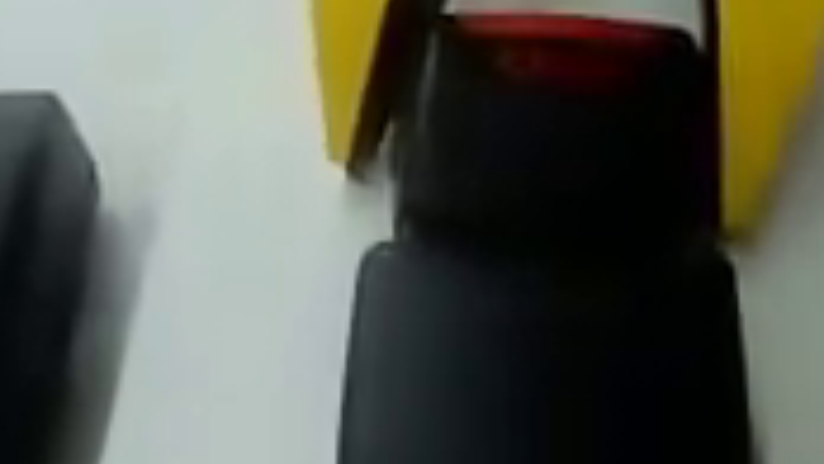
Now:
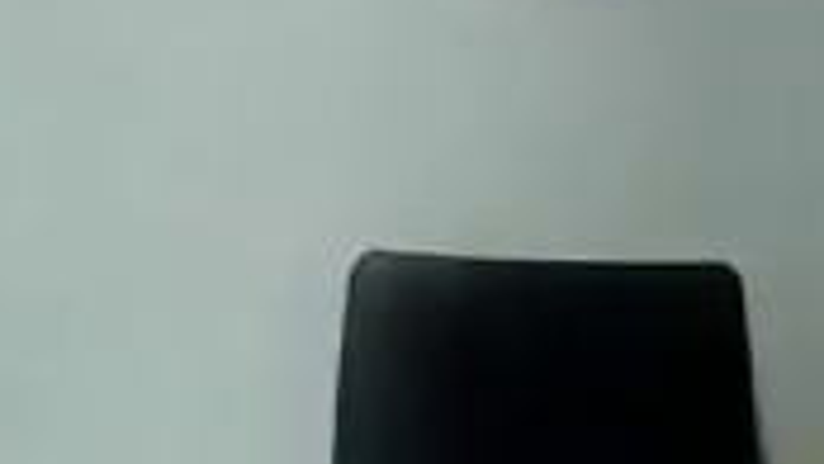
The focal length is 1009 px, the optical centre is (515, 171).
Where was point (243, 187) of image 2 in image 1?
out of view
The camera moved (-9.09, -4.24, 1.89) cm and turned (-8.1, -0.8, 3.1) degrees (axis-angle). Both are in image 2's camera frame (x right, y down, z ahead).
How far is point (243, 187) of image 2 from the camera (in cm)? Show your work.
In image 1: out of view, so can't triangulate
Depth ≈ 16.3 cm
